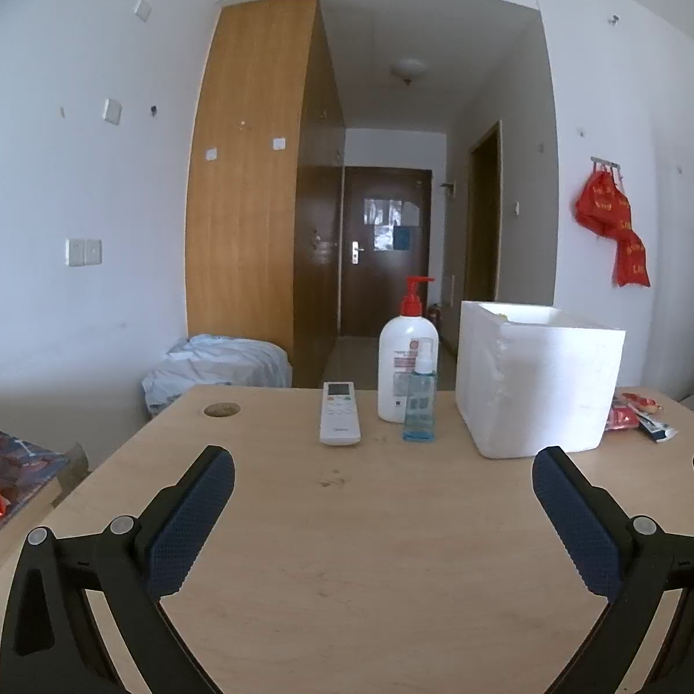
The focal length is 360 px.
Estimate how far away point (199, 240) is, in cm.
157.5
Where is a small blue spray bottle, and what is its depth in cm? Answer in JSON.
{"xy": [419, 401], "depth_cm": 42.9}
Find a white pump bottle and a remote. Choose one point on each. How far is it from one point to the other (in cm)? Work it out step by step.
White pump bottle: at (408, 361), depth ~ 46.1 cm
Remote: at (340, 419), depth ~ 45.1 cm
Gap in the image plane ~ 11.4 cm
Depth gap = 46.1 - 45.1 = 1.0 cm
Distance = sqrt(gap in the image plane**2 + depth gap**2) = sqrt(11.4**2 + 1.0**2) = 11.4 cm
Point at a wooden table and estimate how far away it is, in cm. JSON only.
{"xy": [369, 527], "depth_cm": 28.3}
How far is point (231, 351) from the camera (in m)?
1.546
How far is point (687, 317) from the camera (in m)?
1.645
